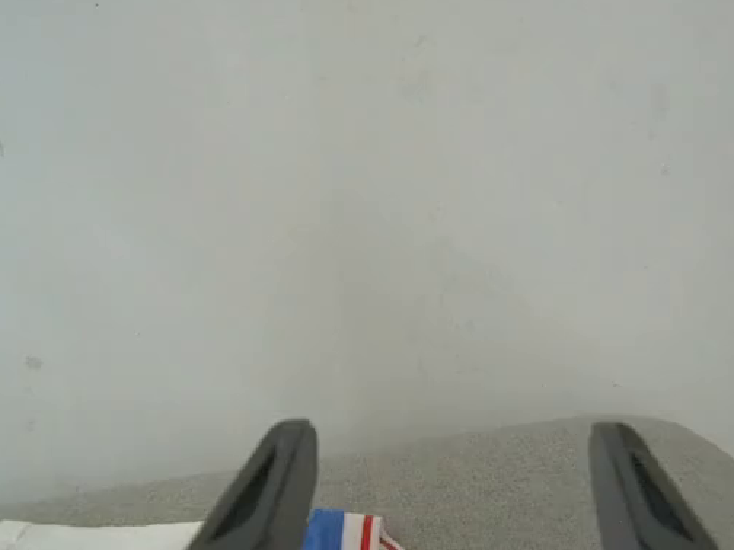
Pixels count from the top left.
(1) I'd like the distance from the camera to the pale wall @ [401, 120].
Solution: 48.9 centimeters
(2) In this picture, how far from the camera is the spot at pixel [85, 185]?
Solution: 49.5 centimeters
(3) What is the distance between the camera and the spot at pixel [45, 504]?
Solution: 45.2 centimeters
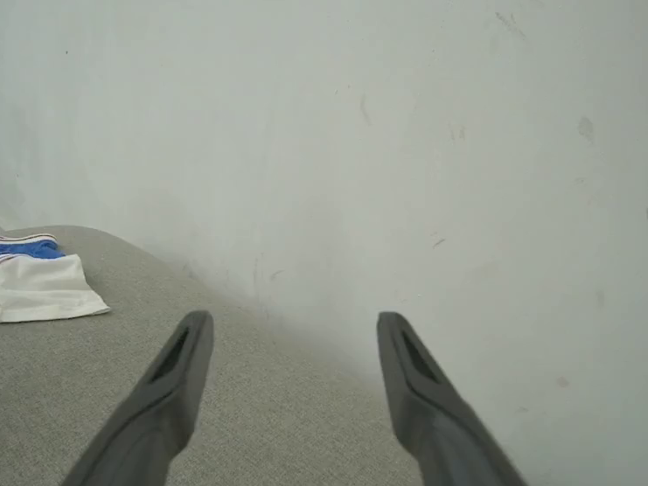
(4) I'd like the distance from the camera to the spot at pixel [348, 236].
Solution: 50.8 centimeters
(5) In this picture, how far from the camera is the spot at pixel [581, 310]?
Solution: 37.8 centimeters
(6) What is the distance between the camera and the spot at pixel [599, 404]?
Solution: 38.4 centimeters
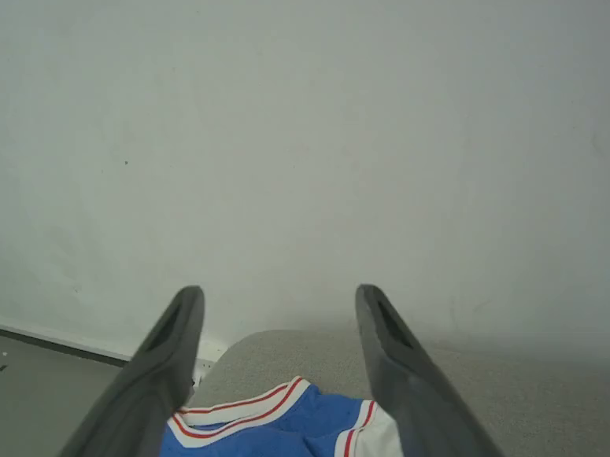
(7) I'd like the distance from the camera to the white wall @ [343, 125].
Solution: 48.9 centimeters
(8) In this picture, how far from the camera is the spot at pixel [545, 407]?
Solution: 39.2 centimeters
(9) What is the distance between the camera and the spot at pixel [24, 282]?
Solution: 99.5 centimeters
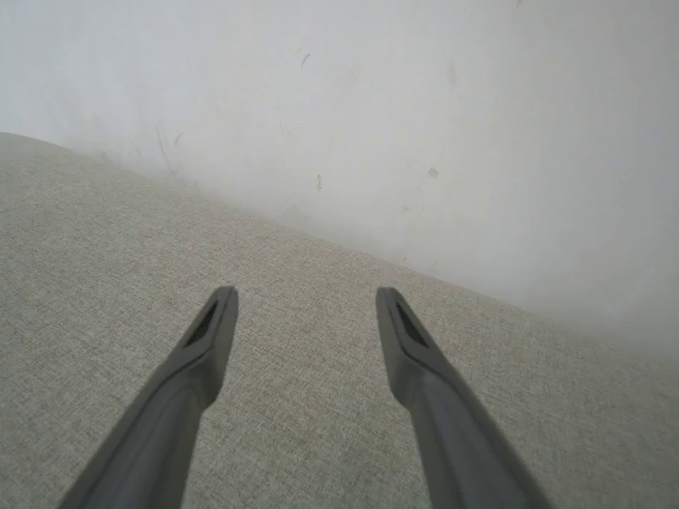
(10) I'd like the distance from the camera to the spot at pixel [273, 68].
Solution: 38.4 centimeters
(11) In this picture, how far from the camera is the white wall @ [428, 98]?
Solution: 33.3 centimeters
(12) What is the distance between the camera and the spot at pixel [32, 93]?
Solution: 62.2 centimeters
